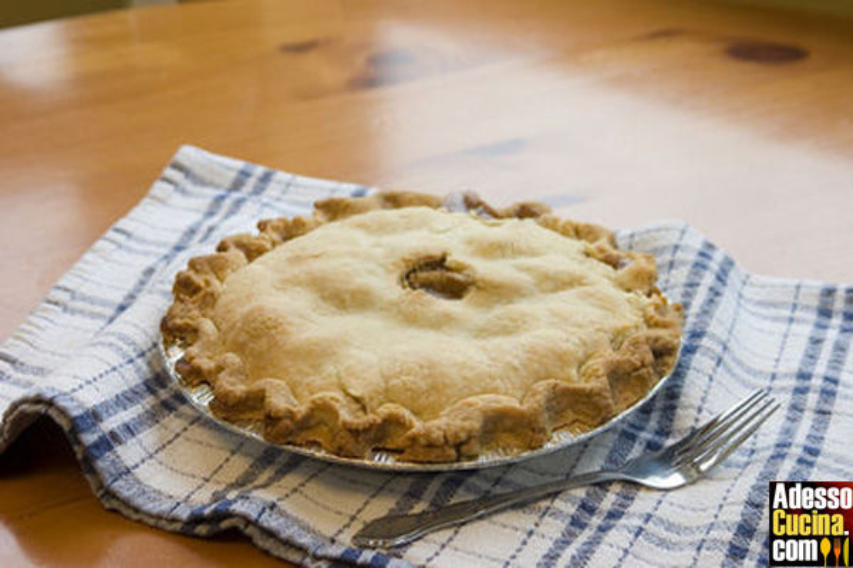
What's the span of the metal fork along its longest direction? (Unit: m)
Answer: 0.194
What's the span of the crimped pie crust edge along its longest direction? (Unit: m)
Answer: 0.217
What's the span of the pie dish along its longest direction? (Unit: m)
Answer: 0.232
What's the span of the fork handle along its longest direction? (Unit: m)
Answer: 0.113
What distance is the pie dish from the camera at? (Unit: m)
Answer: 0.804
